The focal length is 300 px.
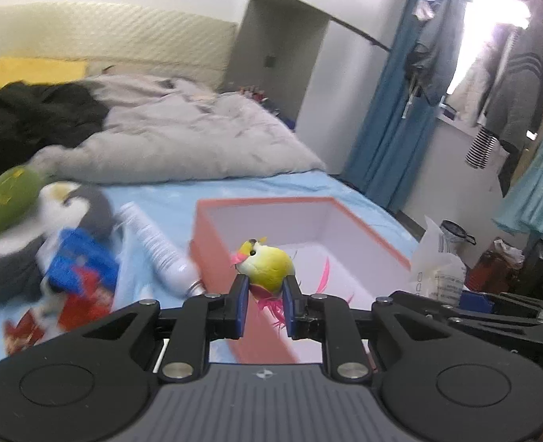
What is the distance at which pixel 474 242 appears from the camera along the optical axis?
182.0 centimetres

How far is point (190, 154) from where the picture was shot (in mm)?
713

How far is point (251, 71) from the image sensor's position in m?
2.036

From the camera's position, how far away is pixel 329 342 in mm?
74

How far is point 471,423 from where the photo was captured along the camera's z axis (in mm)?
37

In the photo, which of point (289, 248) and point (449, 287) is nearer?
point (449, 287)

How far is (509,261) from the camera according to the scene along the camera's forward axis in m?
1.232

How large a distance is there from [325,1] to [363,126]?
115.2 cm

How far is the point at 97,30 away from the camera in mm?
1280

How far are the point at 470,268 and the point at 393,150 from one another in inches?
44.47

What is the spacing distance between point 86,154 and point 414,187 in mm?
2358

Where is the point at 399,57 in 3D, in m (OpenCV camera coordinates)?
(1.049, -1.325, 1.994)

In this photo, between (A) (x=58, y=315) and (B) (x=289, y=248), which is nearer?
(A) (x=58, y=315)

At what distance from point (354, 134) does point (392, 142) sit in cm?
36.6

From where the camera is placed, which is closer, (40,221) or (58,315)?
(58,315)

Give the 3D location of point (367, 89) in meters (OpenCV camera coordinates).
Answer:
(0.787, -1.071, 2.176)

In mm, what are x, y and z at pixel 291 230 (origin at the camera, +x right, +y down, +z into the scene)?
(41, 20, 628)

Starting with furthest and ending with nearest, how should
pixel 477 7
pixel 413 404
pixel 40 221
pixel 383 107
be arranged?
pixel 383 107 → pixel 477 7 → pixel 40 221 → pixel 413 404

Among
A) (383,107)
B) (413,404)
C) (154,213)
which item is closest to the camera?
(413,404)

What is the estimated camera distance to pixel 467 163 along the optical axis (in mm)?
1397

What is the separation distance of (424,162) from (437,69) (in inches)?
44.11

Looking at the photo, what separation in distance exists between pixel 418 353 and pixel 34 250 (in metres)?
0.461

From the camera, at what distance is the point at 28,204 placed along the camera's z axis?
1.048ft
